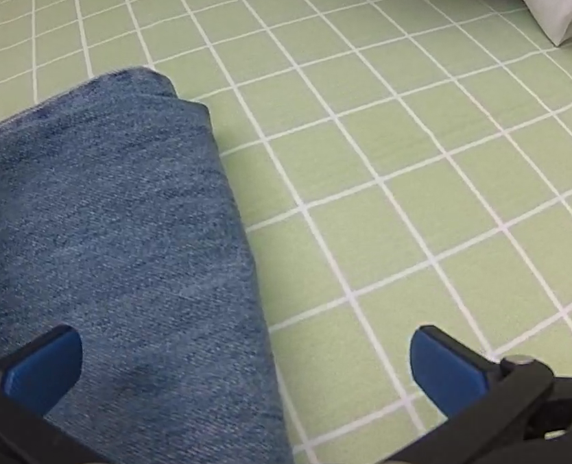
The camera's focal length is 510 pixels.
Distance from pixel x=444, y=221 to the jeans @ x=116, y=208?
Answer:
137 mm
Does the jeans @ x=116, y=208 fall at a range of less than 300 mm from the camera? Reply YES or NO.
Answer:
YES
From pixel x=313, y=55, how far is pixel x=472, y=301?
Answer:
170 mm
How far away does pixel x=256, y=186 sit from the point where this was shot?
Answer:
231 mm
Going by depth from the camera, is pixel x=444, y=221 the nearer one relative to pixel x=52, y=290? Reply YES or NO.
Answer:
NO
Along the viewing direction, how far away is pixel x=472, y=301?
Answer:
191 mm
